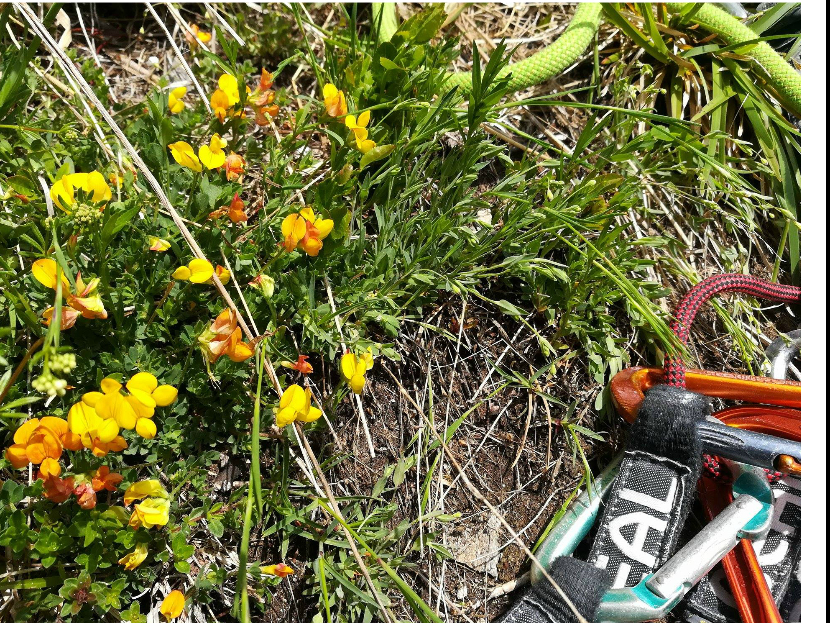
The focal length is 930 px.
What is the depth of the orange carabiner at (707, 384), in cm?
24.1
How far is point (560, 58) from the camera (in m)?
0.27
